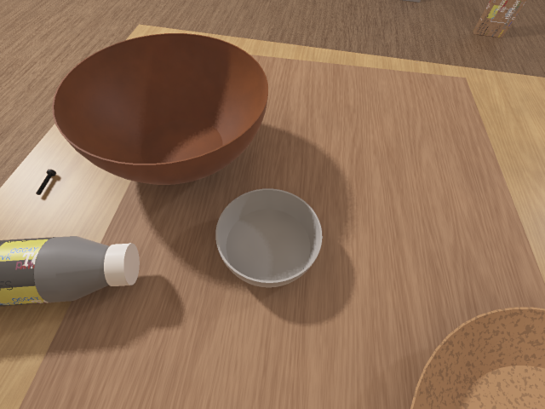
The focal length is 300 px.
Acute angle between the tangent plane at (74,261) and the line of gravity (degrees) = 67
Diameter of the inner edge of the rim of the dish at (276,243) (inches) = 3.1
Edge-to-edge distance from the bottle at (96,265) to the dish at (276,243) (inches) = 2.4
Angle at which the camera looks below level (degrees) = 56
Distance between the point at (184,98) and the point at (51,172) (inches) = 5.9
